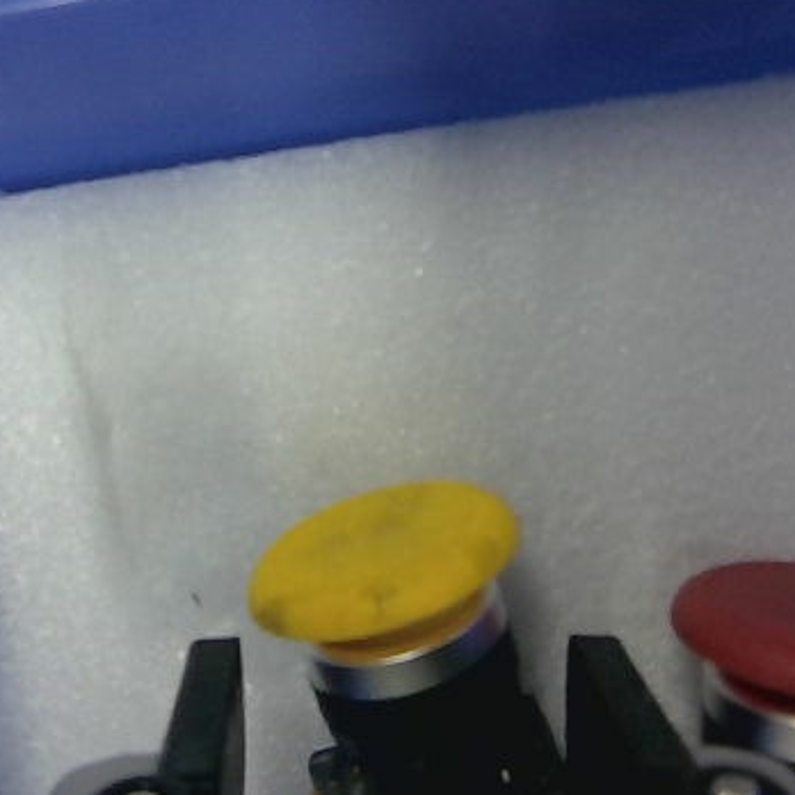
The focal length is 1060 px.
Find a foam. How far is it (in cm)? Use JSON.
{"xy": [640, 316], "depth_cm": 17.0}
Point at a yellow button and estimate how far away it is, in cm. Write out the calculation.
Pixel: (382, 565)
Edges: (250, 600), (517, 526)
Apparent span = √((517 − 250)² + (600 − 526)²) = 277 px
Physical span ≈ 4.0 cm
Depth = focal length × physical span ÷ apparent span = 1060 × 4.0 ÷ 277 = 15.3 cm
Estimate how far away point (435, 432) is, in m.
0.17
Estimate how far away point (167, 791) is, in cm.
11.4
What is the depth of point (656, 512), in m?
0.17
